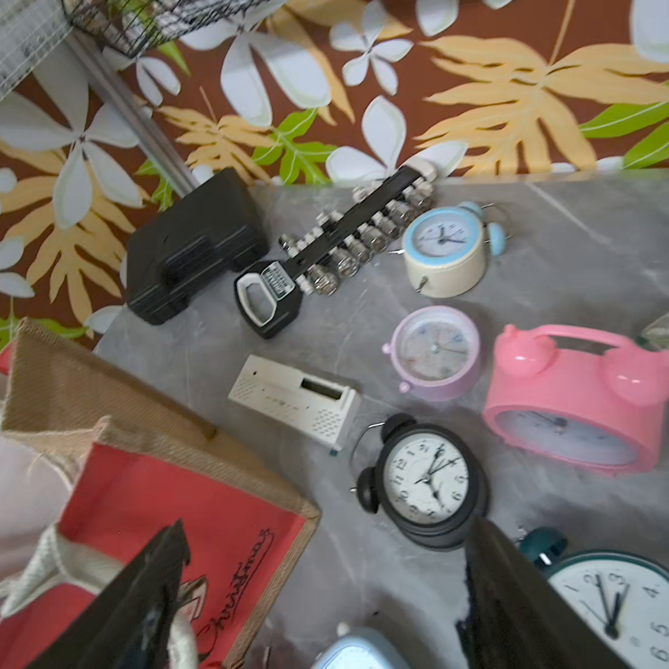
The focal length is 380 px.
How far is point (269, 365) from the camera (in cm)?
45.0
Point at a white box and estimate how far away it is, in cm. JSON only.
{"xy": [295, 403], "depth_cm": 41.6}
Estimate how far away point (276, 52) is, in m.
0.50
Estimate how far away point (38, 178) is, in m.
0.61
